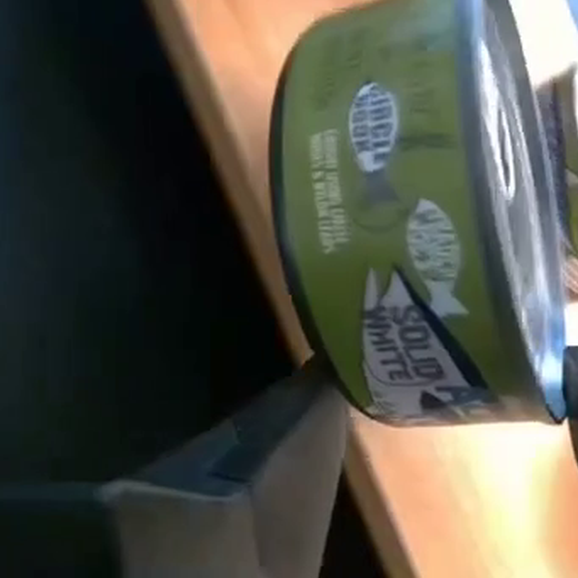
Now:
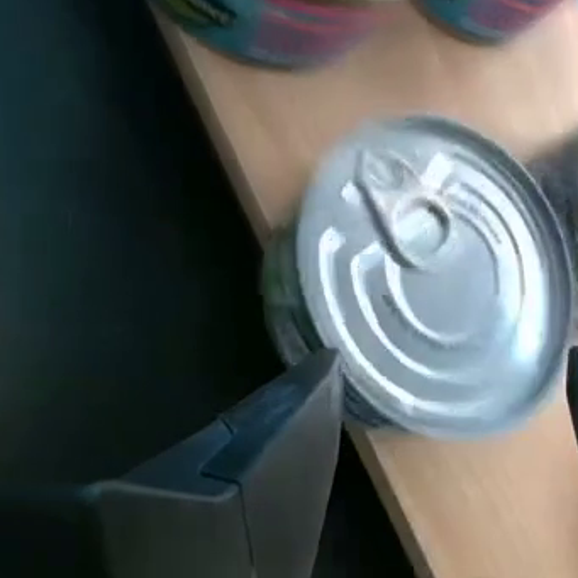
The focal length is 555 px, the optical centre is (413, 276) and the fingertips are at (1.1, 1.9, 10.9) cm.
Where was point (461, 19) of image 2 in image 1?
out of view
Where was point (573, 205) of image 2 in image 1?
[563, 145]
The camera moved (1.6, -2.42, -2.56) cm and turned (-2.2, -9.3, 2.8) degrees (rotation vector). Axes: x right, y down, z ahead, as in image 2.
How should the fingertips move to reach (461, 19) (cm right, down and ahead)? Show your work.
Same point in image 1: out of view, so can't triangulate
Depth by eye ≈ 20.1 cm
Right of the camera = (x - centre x) · depth / focal length = (461 - 413) · 20.1 / 555 = 1.7 cm
Down from the camera = (y - centre y) · depth / focal length = (19 - 276) · 20.1 / 555 = -9.3 cm
Offset = (right, down, depth) - fingertips = (1.7, -9.3, 20.1) - (1.1, 1.9, 10.9) = (0.6, -11.2, 9.2) cm
If I closed now, would that point be between the fingertips? no
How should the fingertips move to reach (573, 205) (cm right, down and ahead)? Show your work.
Same point in image 1: (563, 145)
Lens distortion: small
Corrected for the turn = (563, 145) rotated by (2.2, 9.3, -2.8) degrees = (659, 104)
Shift in y = 104 - 205 = -101 px
Pixels from centre = 104 - 276 = -172 px
Depth = (focal length · move down - pixels from centre · move ahead) / shift = (555 · (-2.42) - (-172) · (-2.56)) / (-101) = (-1343.1 - 440.32) / (-101) = -1783.42 / (-101) = 17.7 cm
Right of the camera = (x - centre x) · depth / focal length = (573 - 413) · 17.7 / 555 = 5.1 cm
Down from the camera = (y - centre y) · depth / focal length = (205 - 276) · 17.7 / 555 = -2.3 cm
Offset = (right, down, depth) - fingertips = (5.1, -2.3, 17.7) - (1.1, 1.9, 10.9) = (4.0, -4.2, 6.8) cm
If I closed now, would that point be between the fingertips? no
